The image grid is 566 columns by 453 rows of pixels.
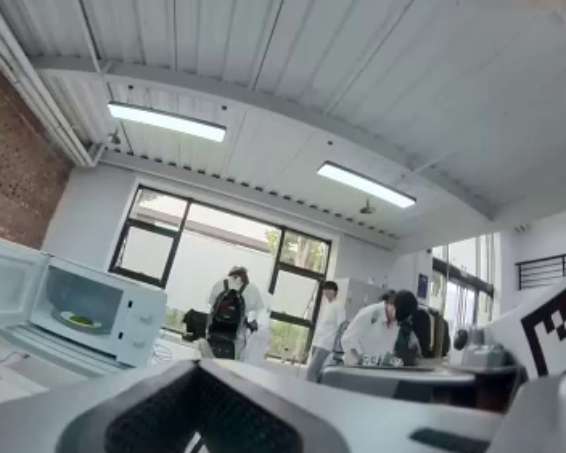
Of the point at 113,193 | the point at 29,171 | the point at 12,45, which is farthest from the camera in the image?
the point at 113,193

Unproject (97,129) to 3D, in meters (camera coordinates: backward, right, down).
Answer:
(-2.519, -2.401, -1.418)

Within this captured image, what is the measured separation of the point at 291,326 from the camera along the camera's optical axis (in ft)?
12.204

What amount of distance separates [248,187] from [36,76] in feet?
9.851

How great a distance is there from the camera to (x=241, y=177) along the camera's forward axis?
11.321 feet

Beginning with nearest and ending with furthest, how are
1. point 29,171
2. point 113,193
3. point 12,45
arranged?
point 12,45 < point 29,171 < point 113,193

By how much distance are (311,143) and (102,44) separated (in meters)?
2.228

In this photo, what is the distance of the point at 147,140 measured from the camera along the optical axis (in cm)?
277.0

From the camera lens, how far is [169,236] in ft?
10.930

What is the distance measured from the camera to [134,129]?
255.5 cm

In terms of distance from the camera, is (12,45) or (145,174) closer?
(12,45)

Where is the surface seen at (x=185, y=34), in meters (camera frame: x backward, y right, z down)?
(-1.470, -0.607, -1.475)

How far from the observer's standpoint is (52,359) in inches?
15.27

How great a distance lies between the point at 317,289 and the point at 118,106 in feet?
12.197

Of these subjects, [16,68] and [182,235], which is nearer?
[16,68]

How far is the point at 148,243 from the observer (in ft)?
10.452

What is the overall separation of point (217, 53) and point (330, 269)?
3355 millimetres

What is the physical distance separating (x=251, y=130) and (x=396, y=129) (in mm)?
1399

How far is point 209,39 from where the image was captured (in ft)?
5.022

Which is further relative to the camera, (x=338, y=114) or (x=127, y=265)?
(x=127, y=265)

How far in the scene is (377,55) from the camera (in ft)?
5.223

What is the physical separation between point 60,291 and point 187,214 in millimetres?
3035

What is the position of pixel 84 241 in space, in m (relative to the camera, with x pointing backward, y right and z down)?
(-2.586, -2.707, 0.190)
